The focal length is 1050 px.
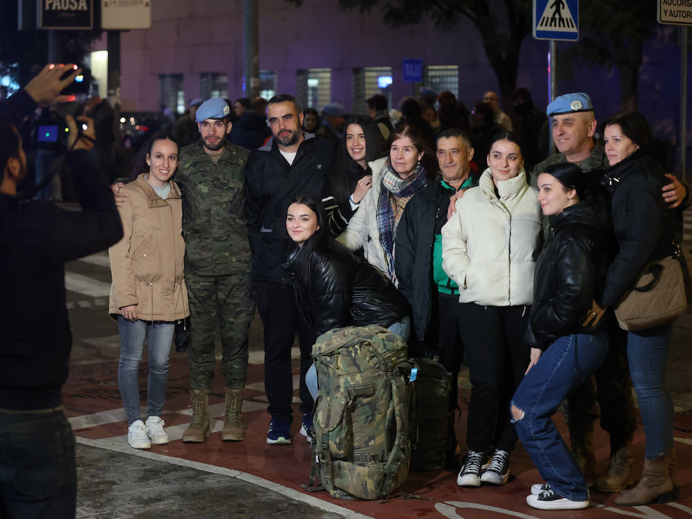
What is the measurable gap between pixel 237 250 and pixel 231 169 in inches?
21.0

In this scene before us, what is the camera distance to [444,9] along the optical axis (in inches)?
1140

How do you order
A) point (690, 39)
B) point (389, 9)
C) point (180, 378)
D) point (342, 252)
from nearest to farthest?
point (342, 252) → point (180, 378) → point (690, 39) → point (389, 9)

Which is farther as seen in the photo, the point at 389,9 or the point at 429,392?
the point at 389,9

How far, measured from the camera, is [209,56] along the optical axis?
4328 centimetres

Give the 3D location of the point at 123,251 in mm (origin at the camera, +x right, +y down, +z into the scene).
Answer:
(-1399, -48, 6569)

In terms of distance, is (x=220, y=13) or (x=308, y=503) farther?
(x=220, y=13)

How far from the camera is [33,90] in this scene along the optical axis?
3698 mm

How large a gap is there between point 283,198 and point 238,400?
1.37 m

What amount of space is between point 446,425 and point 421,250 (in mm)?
1034

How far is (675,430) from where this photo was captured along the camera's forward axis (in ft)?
22.4

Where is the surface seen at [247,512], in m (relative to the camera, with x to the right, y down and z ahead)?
(-0.50, 1.28, 5.28)

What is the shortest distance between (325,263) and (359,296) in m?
0.28

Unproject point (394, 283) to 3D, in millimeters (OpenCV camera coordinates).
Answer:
(303, 150, 6496)

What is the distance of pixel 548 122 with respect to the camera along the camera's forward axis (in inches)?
493

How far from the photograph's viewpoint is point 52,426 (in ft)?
11.1

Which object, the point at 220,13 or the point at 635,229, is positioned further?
the point at 220,13

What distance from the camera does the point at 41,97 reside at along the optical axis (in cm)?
371

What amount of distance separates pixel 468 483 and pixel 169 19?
4175 cm

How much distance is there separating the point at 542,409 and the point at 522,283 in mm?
765

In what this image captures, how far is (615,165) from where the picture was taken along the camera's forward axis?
5.48 m

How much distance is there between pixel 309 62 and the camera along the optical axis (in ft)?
129

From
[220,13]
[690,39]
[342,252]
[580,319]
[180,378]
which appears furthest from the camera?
[220,13]
